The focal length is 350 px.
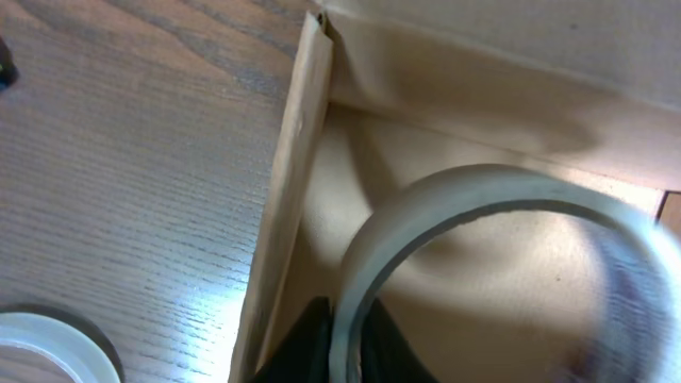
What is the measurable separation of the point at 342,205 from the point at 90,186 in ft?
0.390

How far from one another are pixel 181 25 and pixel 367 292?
0.148 meters

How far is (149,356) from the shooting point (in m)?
0.173

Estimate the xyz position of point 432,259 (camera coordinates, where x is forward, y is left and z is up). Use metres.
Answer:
(0.174, -0.045, -0.034)

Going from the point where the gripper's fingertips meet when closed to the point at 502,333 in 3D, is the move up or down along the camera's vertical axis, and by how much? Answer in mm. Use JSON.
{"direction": "down", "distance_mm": 40}

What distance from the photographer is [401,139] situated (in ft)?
0.550

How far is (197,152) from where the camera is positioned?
0.163 metres

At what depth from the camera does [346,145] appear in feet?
0.545

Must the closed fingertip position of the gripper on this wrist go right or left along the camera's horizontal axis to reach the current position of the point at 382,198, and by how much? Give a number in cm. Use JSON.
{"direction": "right", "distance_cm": 2.1}

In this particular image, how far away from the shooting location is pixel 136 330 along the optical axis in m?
0.171

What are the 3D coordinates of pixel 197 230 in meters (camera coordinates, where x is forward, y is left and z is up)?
(0.167, 0.070, -0.019)

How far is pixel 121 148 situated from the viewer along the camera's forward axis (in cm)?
16.0

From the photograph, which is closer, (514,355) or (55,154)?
(55,154)

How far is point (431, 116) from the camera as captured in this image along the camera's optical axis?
157 millimetres

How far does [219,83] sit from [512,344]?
0.197m

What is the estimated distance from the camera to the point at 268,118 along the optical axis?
6.42 inches

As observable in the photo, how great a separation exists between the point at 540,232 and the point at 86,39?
234mm

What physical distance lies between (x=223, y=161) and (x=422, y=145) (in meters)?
0.096

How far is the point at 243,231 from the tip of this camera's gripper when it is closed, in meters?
0.089

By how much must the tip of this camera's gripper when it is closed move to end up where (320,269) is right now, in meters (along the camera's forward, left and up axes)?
(0.077, 0.010, -0.005)

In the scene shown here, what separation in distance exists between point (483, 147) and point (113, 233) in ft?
0.606

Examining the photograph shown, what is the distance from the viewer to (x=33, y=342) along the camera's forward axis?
0.168 metres

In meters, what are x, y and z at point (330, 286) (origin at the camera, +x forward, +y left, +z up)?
(0.173, 0.006, -0.048)

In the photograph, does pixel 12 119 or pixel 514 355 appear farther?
pixel 514 355
